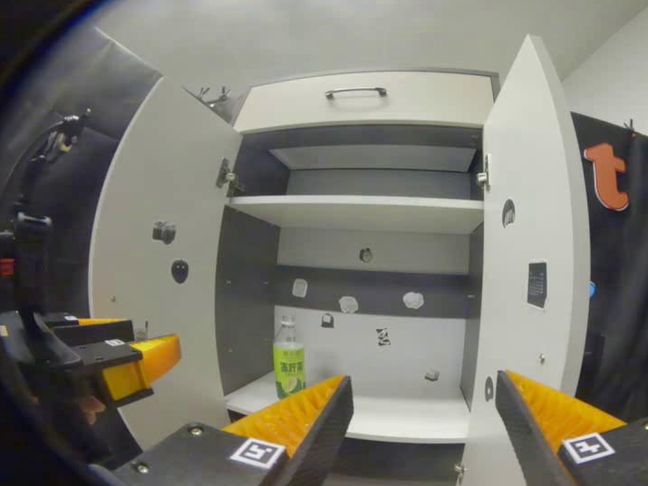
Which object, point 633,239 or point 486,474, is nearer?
point 486,474

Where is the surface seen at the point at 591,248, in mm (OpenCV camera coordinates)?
(790, 10, 599)

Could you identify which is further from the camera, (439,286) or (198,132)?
(439,286)

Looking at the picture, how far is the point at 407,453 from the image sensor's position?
1.593 feet

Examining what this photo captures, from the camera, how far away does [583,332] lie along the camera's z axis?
0.401 ft

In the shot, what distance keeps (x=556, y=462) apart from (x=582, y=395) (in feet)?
3.29

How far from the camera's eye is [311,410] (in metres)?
0.11

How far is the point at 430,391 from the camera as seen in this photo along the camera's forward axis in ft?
2.06

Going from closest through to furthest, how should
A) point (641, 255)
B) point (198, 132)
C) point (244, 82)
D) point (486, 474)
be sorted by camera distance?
1. point (486, 474)
2. point (198, 132)
3. point (641, 255)
4. point (244, 82)

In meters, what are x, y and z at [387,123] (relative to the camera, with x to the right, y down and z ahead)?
(0.100, -0.247, 0.482)

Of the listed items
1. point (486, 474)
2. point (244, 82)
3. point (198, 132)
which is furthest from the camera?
point (244, 82)

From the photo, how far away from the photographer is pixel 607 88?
87.9 cm

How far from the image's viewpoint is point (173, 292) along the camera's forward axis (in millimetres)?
398

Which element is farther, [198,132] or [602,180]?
[602,180]

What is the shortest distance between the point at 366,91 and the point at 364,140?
120mm

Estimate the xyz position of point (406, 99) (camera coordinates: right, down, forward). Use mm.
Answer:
(132, -309, 471)

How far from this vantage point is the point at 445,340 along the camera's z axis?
63.9 centimetres

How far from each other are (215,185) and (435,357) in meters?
0.66

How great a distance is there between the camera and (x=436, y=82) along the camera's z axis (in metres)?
0.46

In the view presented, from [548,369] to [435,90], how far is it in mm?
548

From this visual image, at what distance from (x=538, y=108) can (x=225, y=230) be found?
534 mm

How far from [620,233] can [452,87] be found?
777 mm

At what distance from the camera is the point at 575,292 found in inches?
5.11
